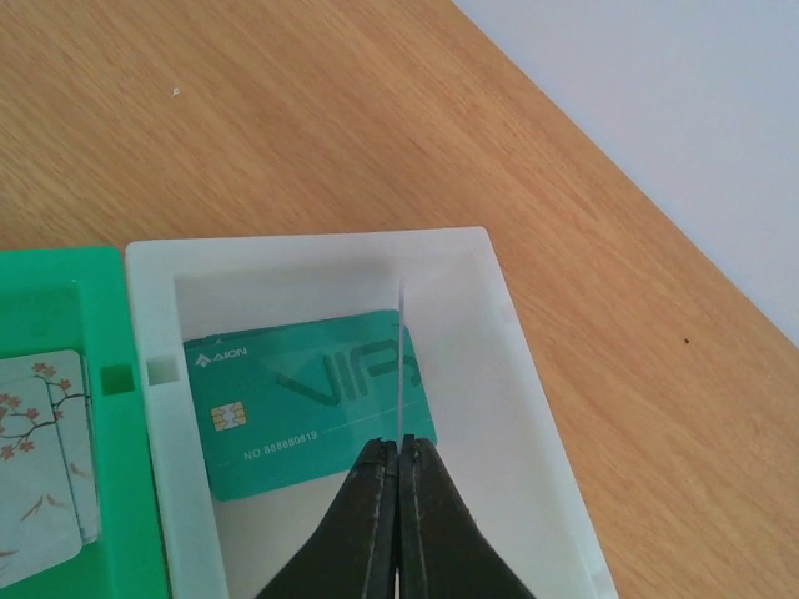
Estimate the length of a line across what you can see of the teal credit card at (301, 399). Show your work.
True span ≈ 5.9 cm
Endpoints: (290, 325), (313, 479)
Apparent span = √((313 - 290)² + (479 - 325)²) = 156 px
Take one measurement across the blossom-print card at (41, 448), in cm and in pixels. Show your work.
True span ≈ 5.3 cm
Endpoints: (41, 378), (41, 570)
Apparent span = 570 - 378 = 192 px
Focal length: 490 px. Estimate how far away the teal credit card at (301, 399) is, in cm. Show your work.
Depth = focal length · true span / apparent span = 490 · 5.9 / 156 = 18.5 cm
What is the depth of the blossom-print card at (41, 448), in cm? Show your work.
Depth = focal length · true span / apparent span = 490 · 5.3 / 192 = 13.5 cm
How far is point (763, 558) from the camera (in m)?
0.293
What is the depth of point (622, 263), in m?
0.340
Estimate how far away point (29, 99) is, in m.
0.205
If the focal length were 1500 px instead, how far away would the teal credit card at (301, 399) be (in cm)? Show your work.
Depth = focal length · true span / apparent span = 1500 · 5.9 / 156 = 56.7 cm
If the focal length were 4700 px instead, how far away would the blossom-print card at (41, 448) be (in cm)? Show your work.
Depth = focal length · true span / apparent span = 4700 · 5.3 / 192 = 129.7 cm
